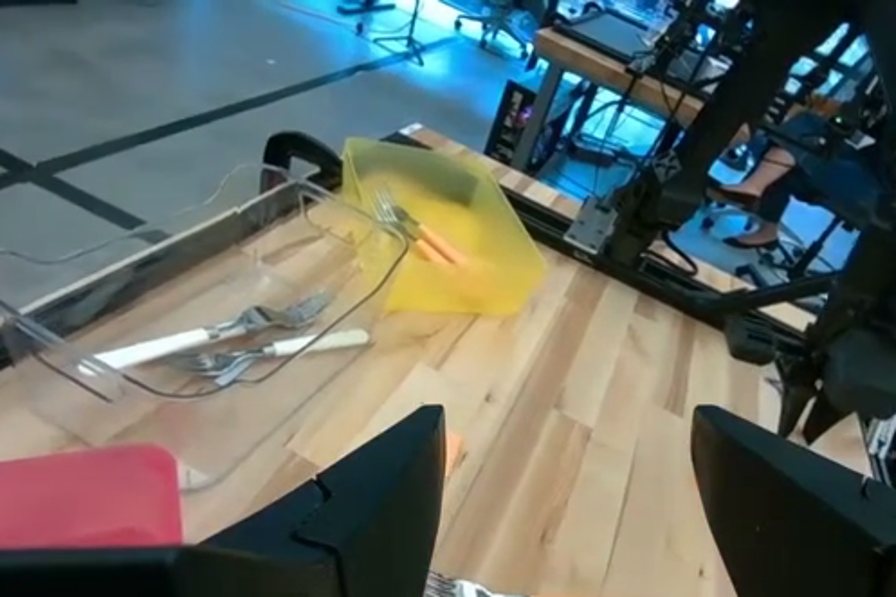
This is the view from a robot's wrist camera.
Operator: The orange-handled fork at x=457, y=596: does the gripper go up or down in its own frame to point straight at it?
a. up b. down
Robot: b. down
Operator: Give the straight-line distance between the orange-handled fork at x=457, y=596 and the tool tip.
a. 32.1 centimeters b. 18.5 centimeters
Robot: a. 32.1 centimeters
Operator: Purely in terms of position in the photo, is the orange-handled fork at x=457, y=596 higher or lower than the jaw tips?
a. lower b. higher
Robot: a. lower
